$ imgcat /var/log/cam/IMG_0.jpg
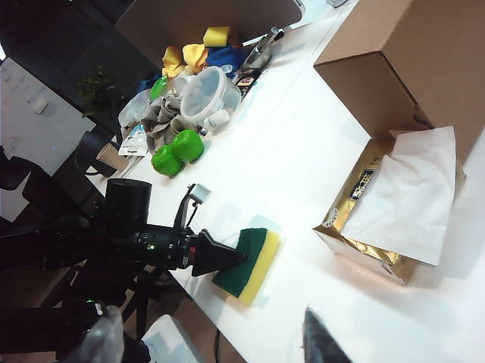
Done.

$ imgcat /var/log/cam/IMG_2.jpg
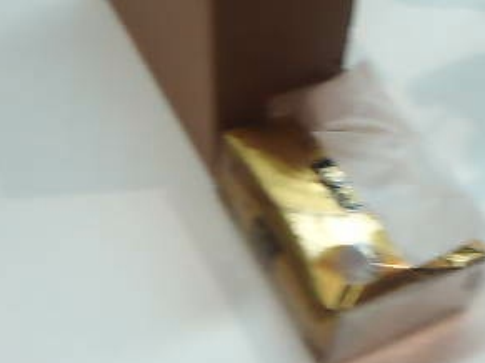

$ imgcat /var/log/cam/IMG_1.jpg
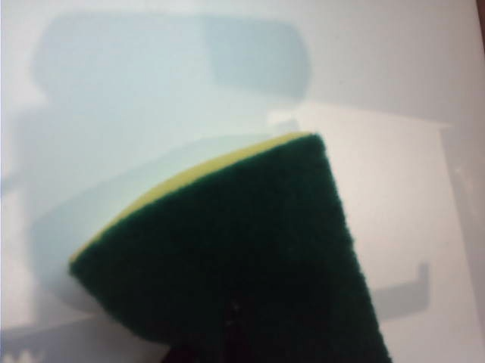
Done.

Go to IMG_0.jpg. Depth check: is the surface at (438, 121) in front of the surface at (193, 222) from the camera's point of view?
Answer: yes
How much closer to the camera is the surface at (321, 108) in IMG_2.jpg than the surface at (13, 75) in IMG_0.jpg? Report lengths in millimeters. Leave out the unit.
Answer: 2803
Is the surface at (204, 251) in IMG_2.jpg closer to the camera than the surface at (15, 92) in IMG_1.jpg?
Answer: no
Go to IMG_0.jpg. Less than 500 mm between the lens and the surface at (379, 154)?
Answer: yes
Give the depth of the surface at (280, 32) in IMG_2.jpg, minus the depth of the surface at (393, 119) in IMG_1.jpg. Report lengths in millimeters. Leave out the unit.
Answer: 277
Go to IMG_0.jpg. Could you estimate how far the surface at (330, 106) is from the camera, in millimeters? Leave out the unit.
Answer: 615
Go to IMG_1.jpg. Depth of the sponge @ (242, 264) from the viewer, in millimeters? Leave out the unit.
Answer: 84
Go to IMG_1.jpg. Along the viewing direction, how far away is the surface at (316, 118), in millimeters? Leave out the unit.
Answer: 122
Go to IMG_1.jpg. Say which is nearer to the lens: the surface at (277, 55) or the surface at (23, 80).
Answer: surface at (23, 80)
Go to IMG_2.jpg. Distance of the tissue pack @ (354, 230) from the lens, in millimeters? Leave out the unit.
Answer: 395
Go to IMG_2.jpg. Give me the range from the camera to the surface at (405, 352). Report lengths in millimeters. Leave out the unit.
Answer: 423
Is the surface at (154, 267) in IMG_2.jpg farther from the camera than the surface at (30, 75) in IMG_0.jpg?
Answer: no
